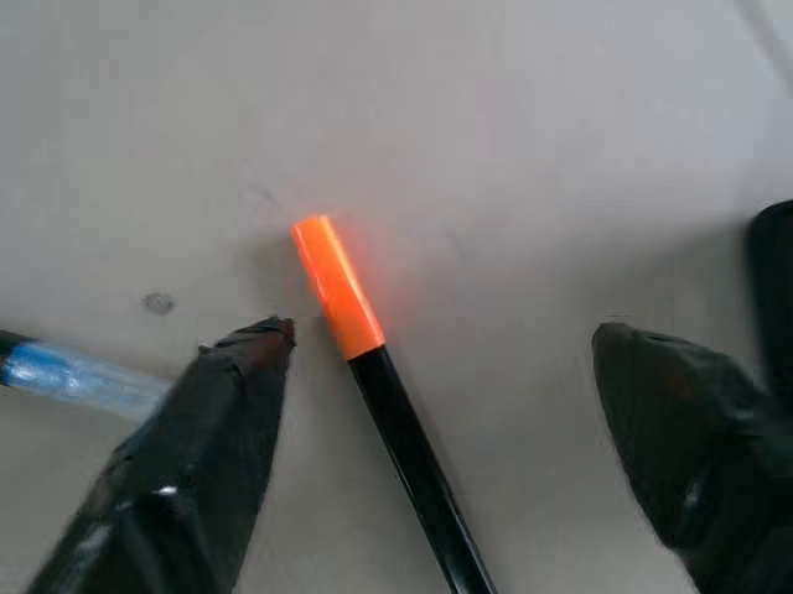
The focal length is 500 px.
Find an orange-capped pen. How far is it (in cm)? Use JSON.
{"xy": [372, 359], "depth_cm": 12.5}
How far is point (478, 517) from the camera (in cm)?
12.6
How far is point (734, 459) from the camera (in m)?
0.061
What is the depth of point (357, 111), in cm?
13.8
